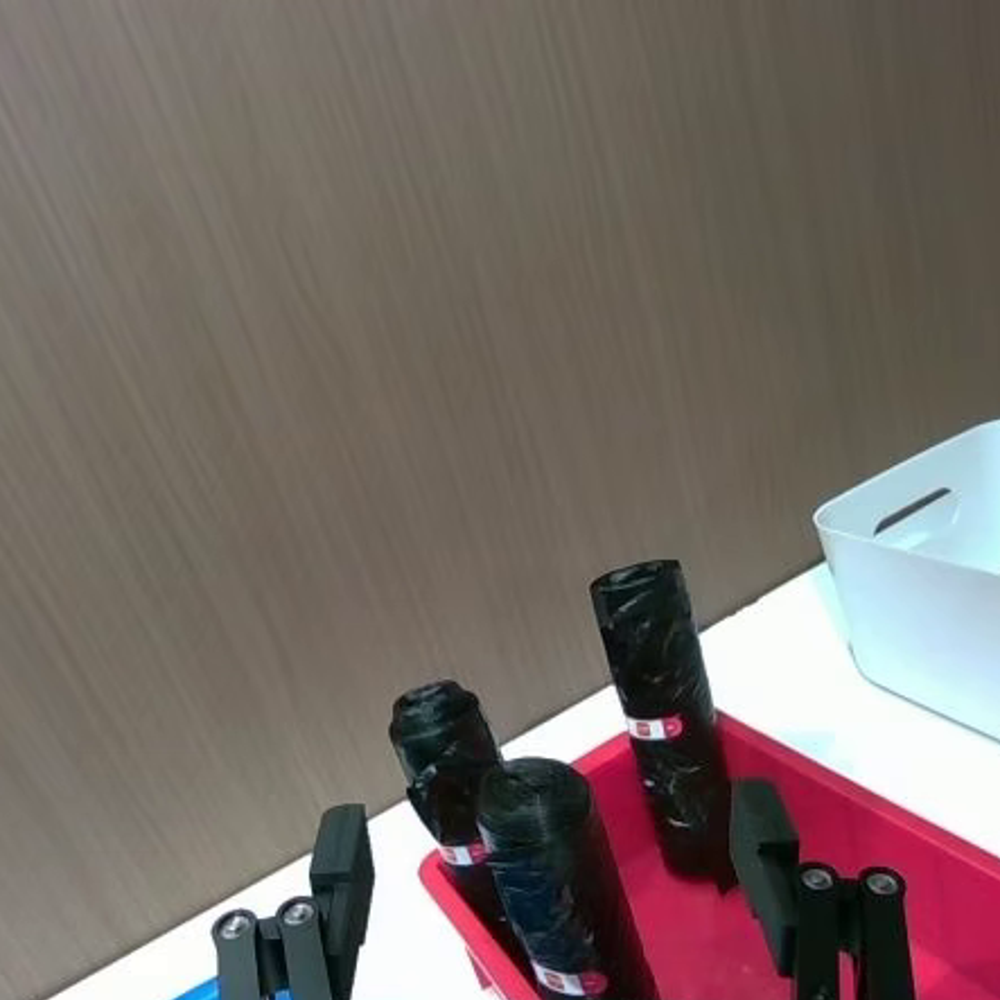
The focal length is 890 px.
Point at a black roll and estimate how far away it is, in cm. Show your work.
Pixel: (563, 897)
Opposite edges: (503, 907), (614, 870)
Apparent size = √((614 − 503)² + (907 − 870)²) = 117 px
Real size ≈ 4.0 cm
Depth = focal length × real size ÷ apparent size = 890 × 4.0 ÷ 117 = 30.4 cm
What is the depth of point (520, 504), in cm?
60.4
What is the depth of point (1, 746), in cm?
48.2
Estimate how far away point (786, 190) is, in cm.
65.5
